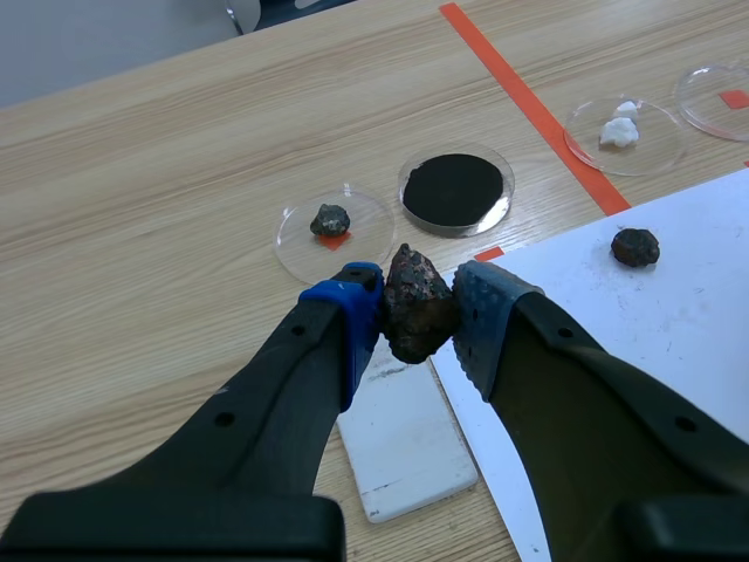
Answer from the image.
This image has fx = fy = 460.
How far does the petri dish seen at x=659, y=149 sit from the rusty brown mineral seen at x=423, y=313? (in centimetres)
32.5 cm.

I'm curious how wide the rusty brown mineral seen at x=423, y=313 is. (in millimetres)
22 mm.

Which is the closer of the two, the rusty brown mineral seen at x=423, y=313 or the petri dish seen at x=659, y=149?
The rusty brown mineral.

